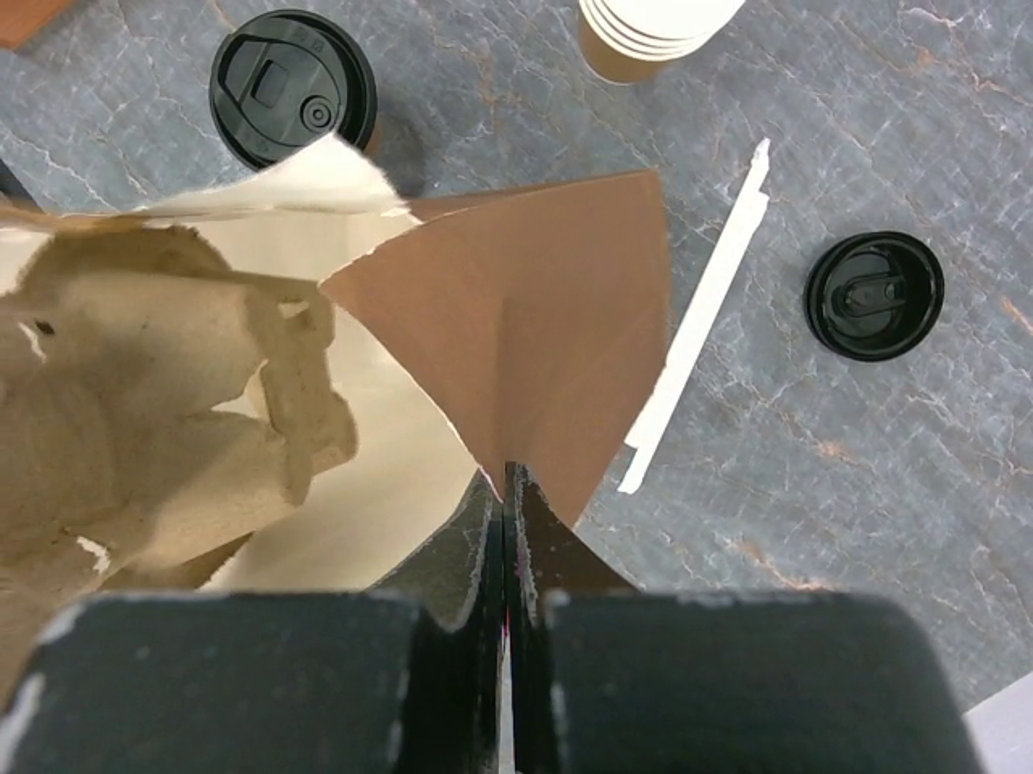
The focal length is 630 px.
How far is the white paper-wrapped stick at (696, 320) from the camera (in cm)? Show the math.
Real span ≈ 26.0 cm
Edges: (621, 490), (769, 160)
Span in pixels = √((769 - 621)² + (490 - 160)²) = 362 px
Depth = focal length · real span / span in pixels = 630 · 26.0 / 362 = 45.2 cm
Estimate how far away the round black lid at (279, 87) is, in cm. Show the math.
Real span ≈ 8.6 cm
Edges: (208, 102), (370, 69)
Span in pixels = √((370 - 208)² + (102 - 69)²) = 165 px
Depth = focal length · real span / span in pixels = 630 · 8.6 / 165 = 32.8 cm
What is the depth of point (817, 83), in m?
0.438
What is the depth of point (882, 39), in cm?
43.5
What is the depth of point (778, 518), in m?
0.490
